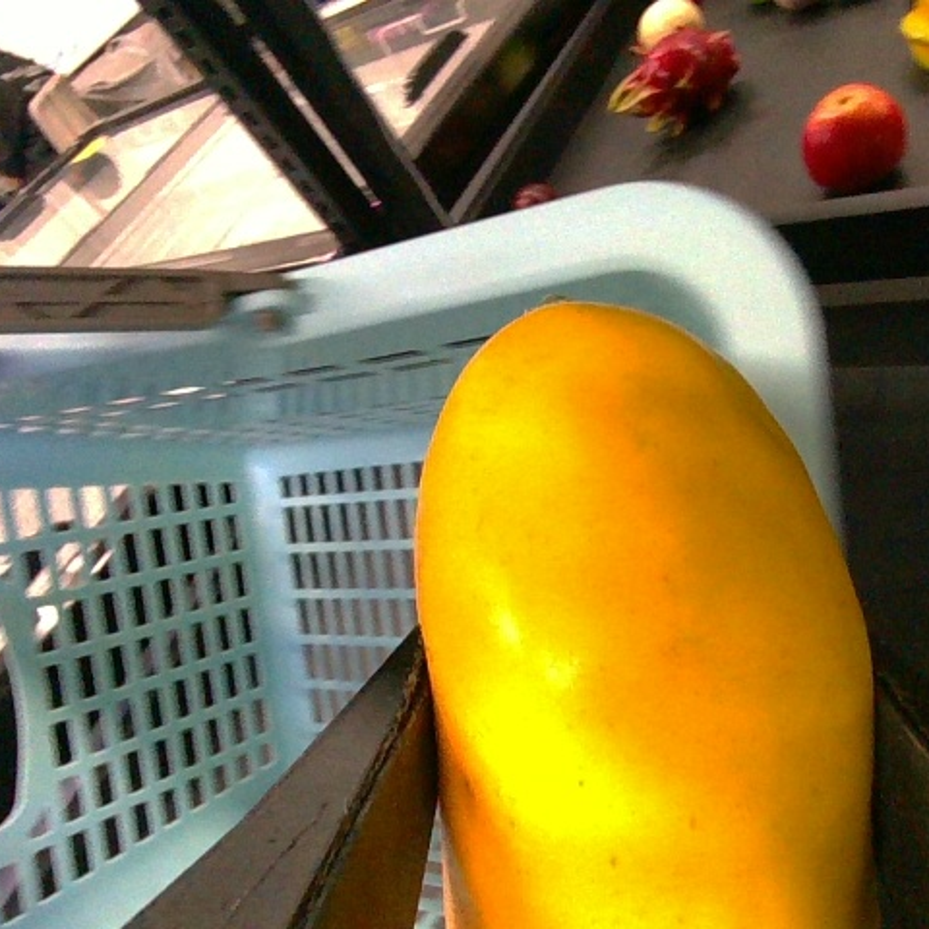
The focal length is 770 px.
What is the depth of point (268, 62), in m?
0.694
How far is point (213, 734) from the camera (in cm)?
42.3
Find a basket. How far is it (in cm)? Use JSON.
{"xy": [180, 511], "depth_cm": 40.4}
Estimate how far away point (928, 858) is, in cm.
7.1
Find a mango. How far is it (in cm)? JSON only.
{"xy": [641, 618], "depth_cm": 7.0}
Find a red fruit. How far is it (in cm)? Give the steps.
Location: (856, 126)
Edge pixels: (802, 138), (904, 138)
Span in pixels = 904 - 802 = 102 px
True span ≈ 9.0 cm
Distance from the camera = focal length × true span / span in pixels = 770 × 9.0 / 102 = 67.9 cm
